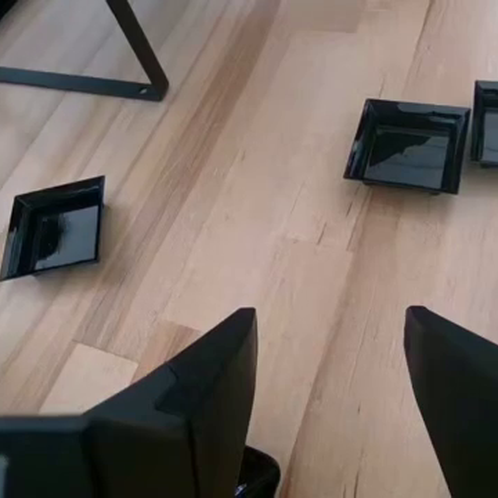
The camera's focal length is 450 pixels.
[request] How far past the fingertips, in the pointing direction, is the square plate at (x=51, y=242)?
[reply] 16.9 cm from the fingertips.
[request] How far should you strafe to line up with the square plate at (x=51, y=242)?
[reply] 16.3 cm to the left, approximately.
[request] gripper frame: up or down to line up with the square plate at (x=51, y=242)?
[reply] Shift down.
